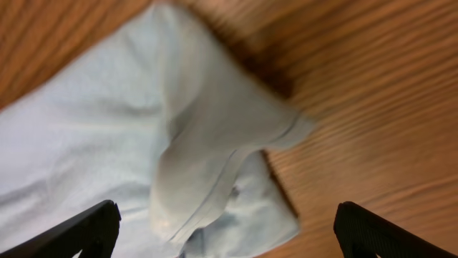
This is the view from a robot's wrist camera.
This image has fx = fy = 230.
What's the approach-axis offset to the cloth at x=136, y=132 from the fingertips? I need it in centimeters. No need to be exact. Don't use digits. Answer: Ten centimetres.
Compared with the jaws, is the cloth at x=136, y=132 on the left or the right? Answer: Left.
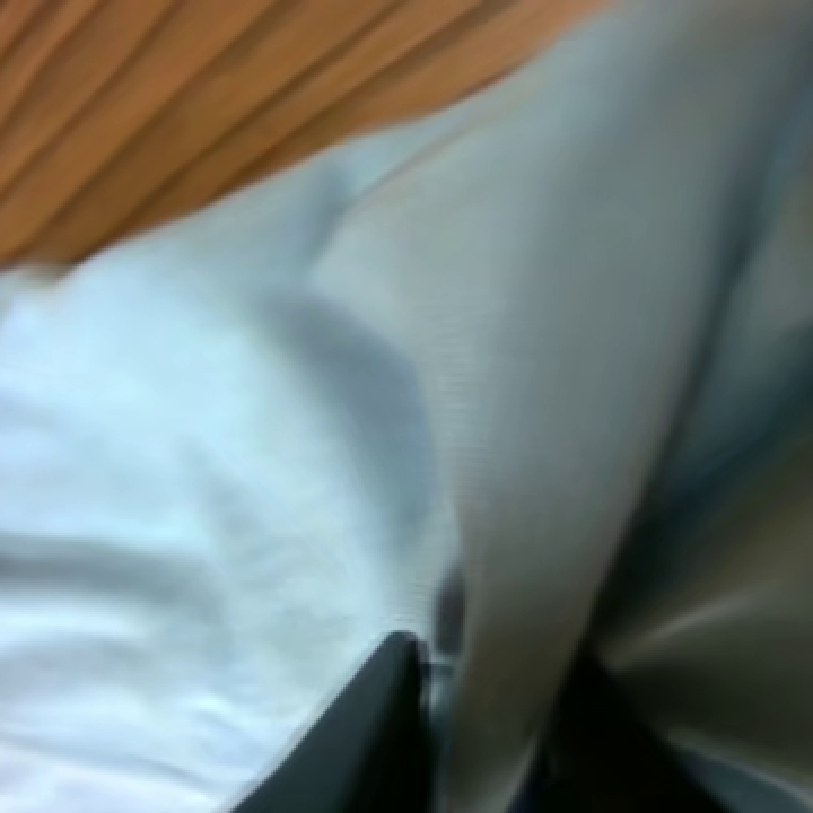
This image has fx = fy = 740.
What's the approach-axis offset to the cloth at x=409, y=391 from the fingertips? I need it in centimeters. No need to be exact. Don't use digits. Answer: Three centimetres.
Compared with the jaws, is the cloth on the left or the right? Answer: Left.
